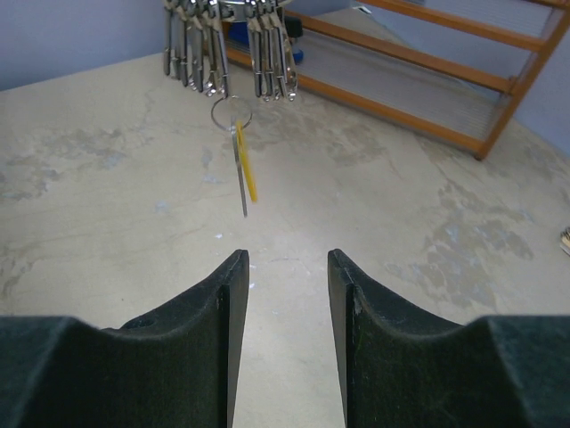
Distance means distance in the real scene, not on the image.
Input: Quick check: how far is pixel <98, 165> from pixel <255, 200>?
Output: 21.5 centimeters
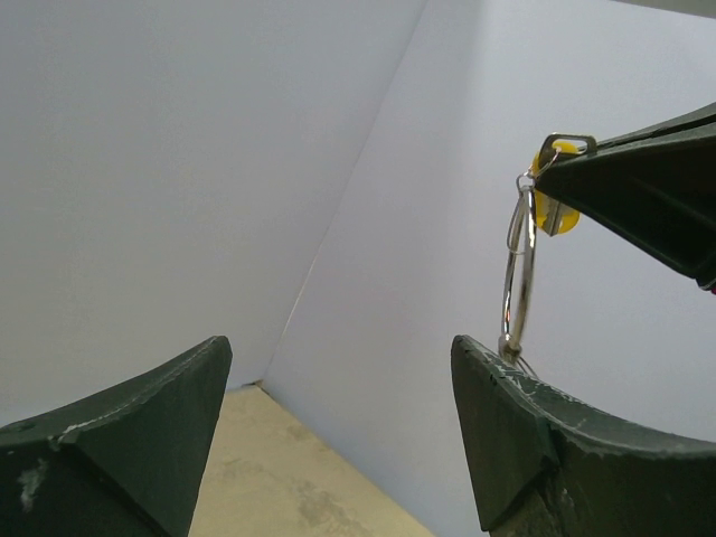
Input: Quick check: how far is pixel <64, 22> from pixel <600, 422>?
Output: 58.9 centimeters
